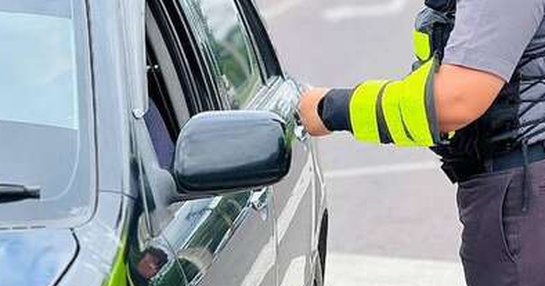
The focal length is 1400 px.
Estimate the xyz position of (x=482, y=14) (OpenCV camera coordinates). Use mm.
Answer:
(474, -291, 3165)

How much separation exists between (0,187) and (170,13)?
3.44 feet

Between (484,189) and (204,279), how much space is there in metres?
0.97

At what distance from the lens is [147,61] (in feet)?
11.1

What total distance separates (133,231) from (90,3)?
0.67m

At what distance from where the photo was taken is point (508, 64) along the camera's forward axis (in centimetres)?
316

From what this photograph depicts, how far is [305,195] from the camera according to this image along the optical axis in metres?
4.29

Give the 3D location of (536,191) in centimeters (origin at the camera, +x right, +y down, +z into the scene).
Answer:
(64, 12, 341)

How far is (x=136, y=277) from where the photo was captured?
2507 mm

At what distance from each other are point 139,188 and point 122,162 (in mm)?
62

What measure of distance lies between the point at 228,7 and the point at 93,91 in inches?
61.5

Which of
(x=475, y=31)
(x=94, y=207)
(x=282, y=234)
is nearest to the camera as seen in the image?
(x=94, y=207)

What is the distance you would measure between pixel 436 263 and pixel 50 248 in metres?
4.35

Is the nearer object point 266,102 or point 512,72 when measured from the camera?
point 512,72

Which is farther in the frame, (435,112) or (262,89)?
(262,89)

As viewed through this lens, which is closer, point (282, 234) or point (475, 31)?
point (475, 31)

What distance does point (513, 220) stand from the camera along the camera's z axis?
3440 mm

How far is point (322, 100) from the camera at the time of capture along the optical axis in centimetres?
337

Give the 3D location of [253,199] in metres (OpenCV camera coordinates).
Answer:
(-0.05, 0.14, 3.42)

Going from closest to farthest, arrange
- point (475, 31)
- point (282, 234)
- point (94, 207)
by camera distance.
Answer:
point (94, 207) < point (475, 31) < point (282, 234)

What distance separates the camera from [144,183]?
2.75 meters

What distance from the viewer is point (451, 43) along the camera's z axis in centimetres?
321

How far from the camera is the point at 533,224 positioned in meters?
3.40
